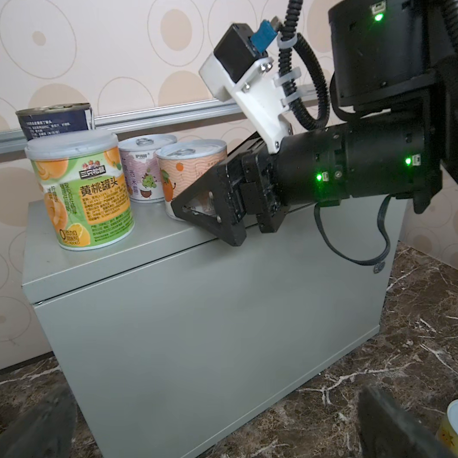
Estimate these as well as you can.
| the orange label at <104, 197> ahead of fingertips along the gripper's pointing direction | 7.2 inches |
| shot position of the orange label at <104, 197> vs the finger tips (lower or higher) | higher |
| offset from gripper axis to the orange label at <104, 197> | left: 3.8 inches; up: 0.1 inches |
